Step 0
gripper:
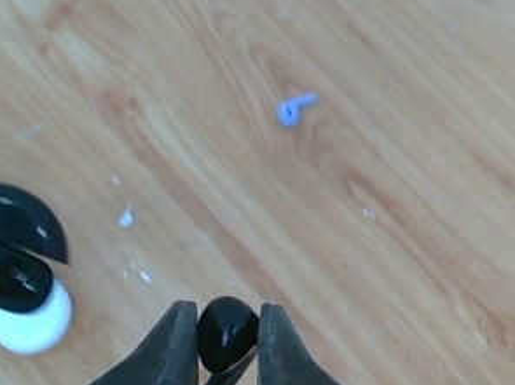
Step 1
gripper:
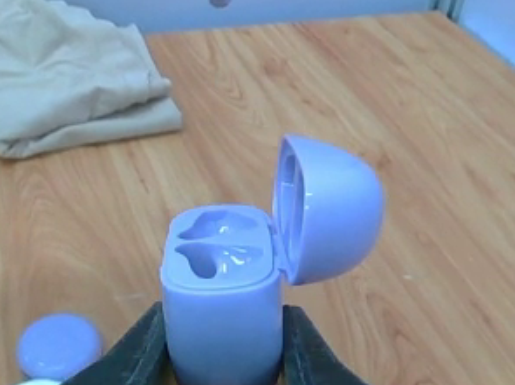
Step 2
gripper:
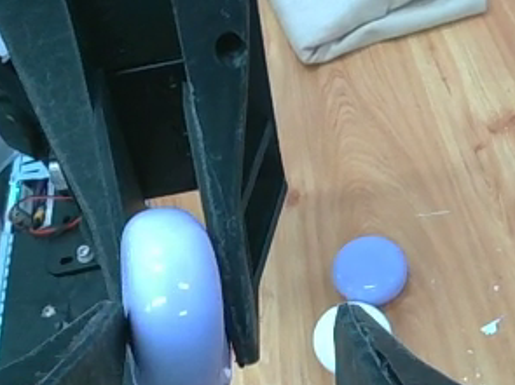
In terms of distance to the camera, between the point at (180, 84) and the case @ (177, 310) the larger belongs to the point at (180, 84).
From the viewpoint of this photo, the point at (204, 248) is 154 millimetres away.
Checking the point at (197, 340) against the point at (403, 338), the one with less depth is the point at (197, 340).
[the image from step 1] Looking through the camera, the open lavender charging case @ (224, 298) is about 107 millimetres away.
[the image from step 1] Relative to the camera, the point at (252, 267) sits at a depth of 112 millimetres.
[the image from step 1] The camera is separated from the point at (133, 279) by 471 millimetres.
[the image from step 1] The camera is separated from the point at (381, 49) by 797 millimetres.
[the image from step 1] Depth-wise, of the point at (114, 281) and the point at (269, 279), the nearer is the point at (269, 279).
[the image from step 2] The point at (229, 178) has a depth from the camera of 175 millimetres.
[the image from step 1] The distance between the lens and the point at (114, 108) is 608 millimetres.
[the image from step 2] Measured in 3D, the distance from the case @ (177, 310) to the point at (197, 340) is 8 millimetres.
